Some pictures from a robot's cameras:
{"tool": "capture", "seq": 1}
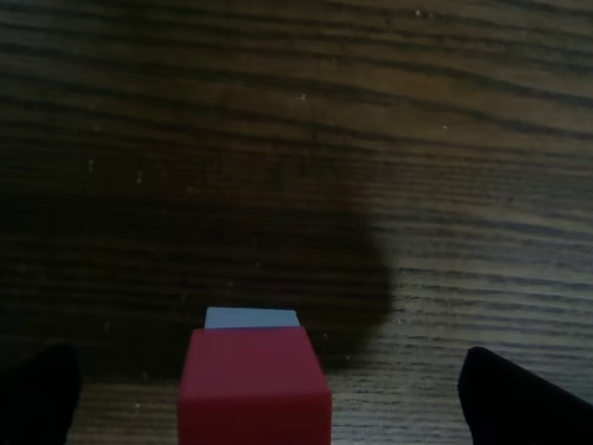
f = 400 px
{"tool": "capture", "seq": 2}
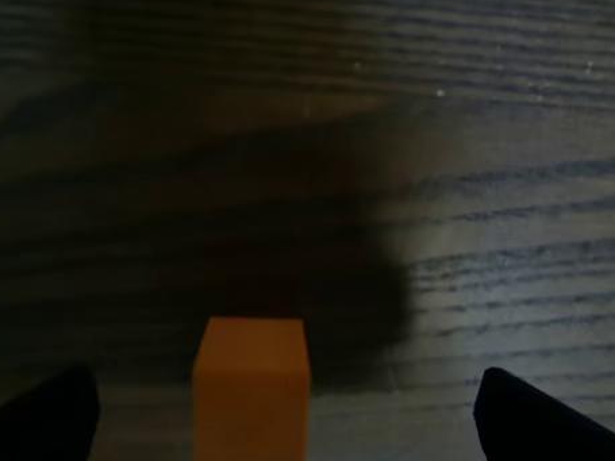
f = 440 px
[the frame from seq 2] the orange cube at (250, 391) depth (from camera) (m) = 0.092
